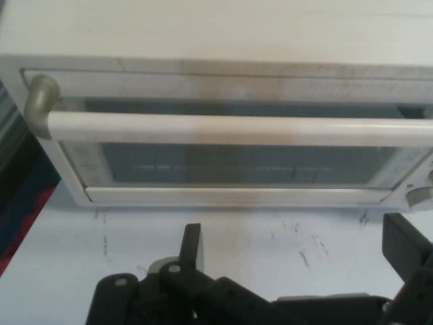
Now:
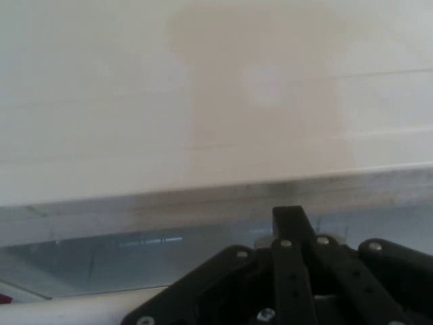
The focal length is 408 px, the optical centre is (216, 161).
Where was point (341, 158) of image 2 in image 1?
[302, 54]
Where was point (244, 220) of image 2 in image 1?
[241, 98]
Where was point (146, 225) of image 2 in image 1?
[180, 92]
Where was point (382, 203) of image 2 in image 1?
[327, 95]
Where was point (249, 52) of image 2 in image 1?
out of view
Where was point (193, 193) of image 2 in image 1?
[213, 66]
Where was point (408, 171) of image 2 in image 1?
[341, 66]
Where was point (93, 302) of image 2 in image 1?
[151, 117]
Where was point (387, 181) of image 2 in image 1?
[329, 74]
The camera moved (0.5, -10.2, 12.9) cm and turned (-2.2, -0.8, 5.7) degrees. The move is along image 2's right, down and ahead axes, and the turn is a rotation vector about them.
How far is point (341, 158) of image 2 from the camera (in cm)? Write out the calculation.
Same point in image 1: (302, 54)
Lens distortion: small
Without the rotation = (302, 54) rotated by (2.2, 0.8, -5.7) degrees = (297, 28)
Disparity in y = 28 - 158 = -130 px
Pixels from centre = 28 - 161 = -133 px
Depth = (focal length · move down - pixels from centre · move ahead) / disparity = (408 · (-10.2) - (-133) · 12.9) / (-130) = (-4161.6 - (-1715.7)) / (-130) = -2445.9 / (-130) = 18.8 cm
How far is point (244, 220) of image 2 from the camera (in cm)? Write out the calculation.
Same point in image 1: (241, 98)
Lens distortion: small
Without the rotation = (241, 98) rotated by (2.2, 0.8, -5.7) degrees = (240, 79)
Disparity in y = 79 - 220 = -141 px
Pixels from centre = 79 - 161 = -82 px
Depth = (focal length · move down - pixels from centre · move ahead) / disparity = (408 · (-10.2) - (-82) · 12.9) / (-141) = (-4161.6 - (-1057.8)) / (-141) = -3103.8 / (-141) = 22.0 cm
